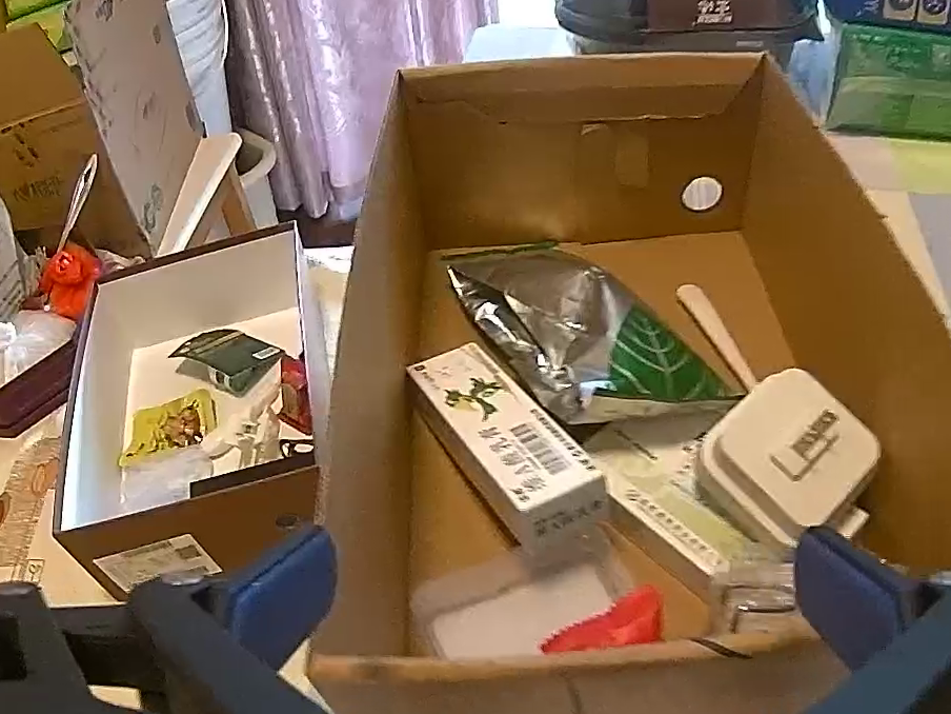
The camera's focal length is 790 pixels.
Prompt: In a Ken Burns effect going from the white square night light to the silver leaf-print pouch, does the view drift right or left?
Response: left

Prompt: Which appears later when sweeping across the photo from left to right, the white square night light or the silver leaf-print pouch?
Response: the white square night light

Prompt: Which way should the white-lined open box seen at column 89, row 433 slide to get farther from the centre of the photo, right or left?
Response: left

Prompt: Zoomed in at the bottom of this image and scrolling up, which of the red packet seen at column 610, row 622 or the silver leaf-print pouch comes into view first?
Response: the red packet

Prompt: Mirror this picture across its horizontal midline: is the open cardboard box seen at column 899, row 306 now right or left of centre?
Response: right

